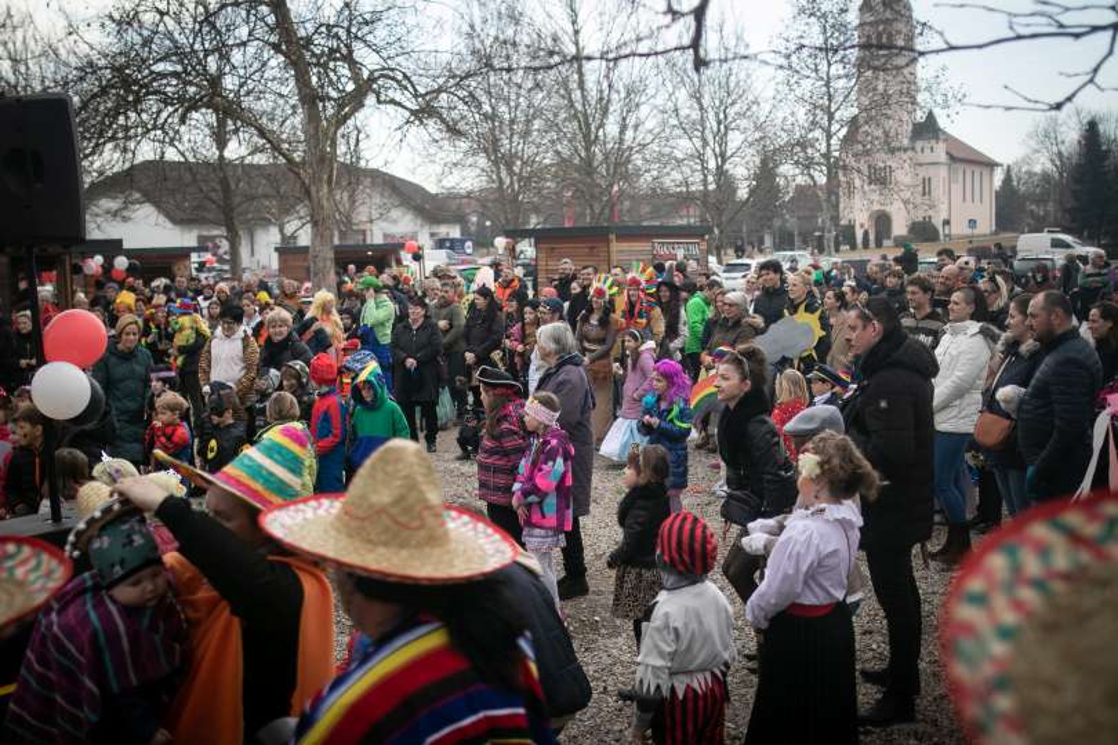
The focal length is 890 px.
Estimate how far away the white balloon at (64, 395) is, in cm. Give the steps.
Endpoints: (30, 391), (91, 391)
True span ≈ 26.8 cm
Span in pixels = 91 - 30 = 61 px
Distance = focal length * true span / span in pixels = 890 * 26.8 / 61 = 391.0 cm
